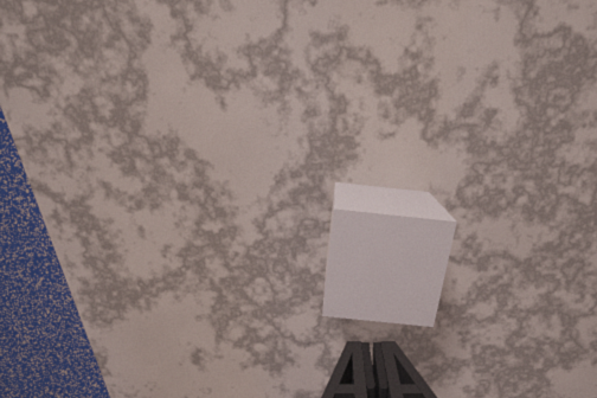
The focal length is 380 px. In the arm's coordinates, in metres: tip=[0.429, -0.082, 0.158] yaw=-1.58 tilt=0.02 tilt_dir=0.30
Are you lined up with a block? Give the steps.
Block: pixel (386, 255)
Where the gripper would land: (358, 267)
Offset right in the image ~ 0.014 m
Offset up in the image ~ 0.006 m
Image right, in the arm's axes = (cos(yaw), sin(yaw)) = (cos(-1.58), sin(-1.58)) = (-0.009, -1.000)
Image up, in the arm's axes = (-sin(yaw), cos(yaw)) = (1.000, -0.009)
Move = offset right * image right + offset up * image up = 0.014 * (-0.009, -1.000) + 0.006 * (1.000, -0.009) = (0.006, -0.014) m
Target = tip + move = (0.429, -0.082) + (0.006, -0.014) = (0.435, -0.096) m
Length of the move = sqrt(0.006**2 + (-0.014)**2) = 0.015 m
Lined up (within 0.02 m)? 0.015 < 0.02, so yes
